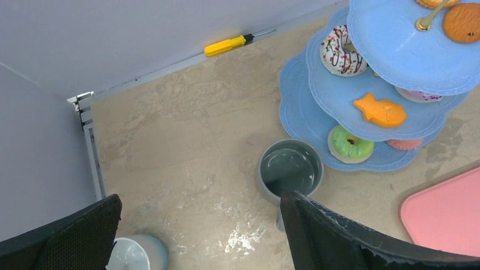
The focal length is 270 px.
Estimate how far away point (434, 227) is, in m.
0.404
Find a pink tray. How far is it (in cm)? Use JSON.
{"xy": [440, 210], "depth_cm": 40.7}
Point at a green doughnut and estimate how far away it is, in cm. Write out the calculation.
Position in the image: (354, 148)
Edge pixels: (328, 137), (368, 156)
Size in the image = sqrt((368 - 328)^2 + (156 - 137)^2) = 44 px
Real size ≈ 6.5 cm
Depth = focal length * real size / size in the image = 270 * 6.5 / 44 = 39.9 cm
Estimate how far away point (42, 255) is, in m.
0.078
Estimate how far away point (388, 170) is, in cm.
41.4
